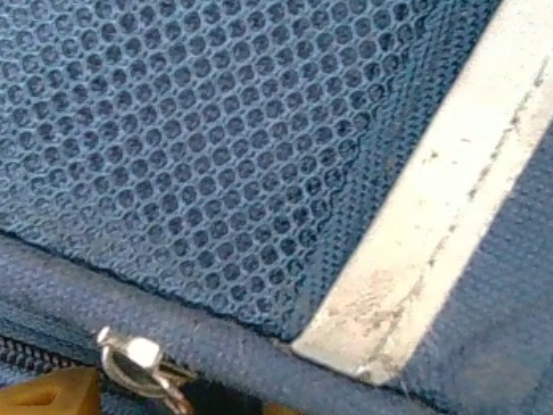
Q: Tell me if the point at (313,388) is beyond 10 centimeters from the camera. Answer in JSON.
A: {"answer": false}
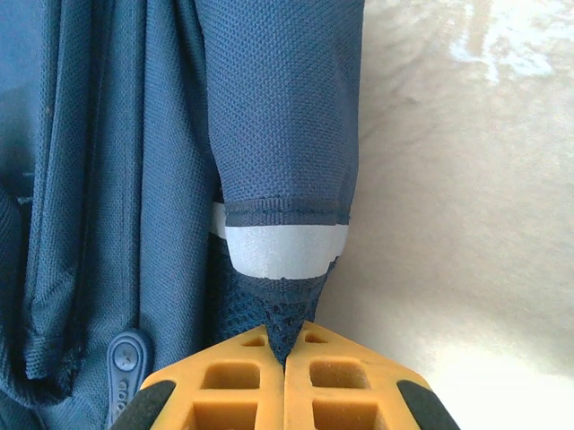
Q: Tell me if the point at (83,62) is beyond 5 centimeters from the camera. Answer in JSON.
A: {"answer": true}
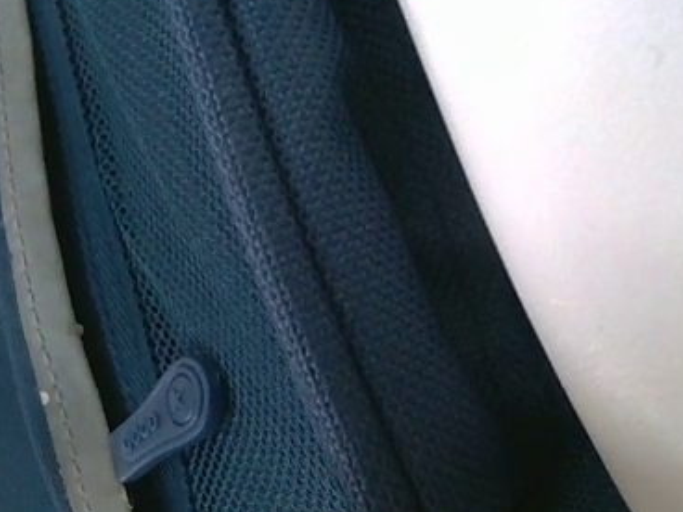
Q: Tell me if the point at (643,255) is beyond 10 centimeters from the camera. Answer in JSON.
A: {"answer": false}
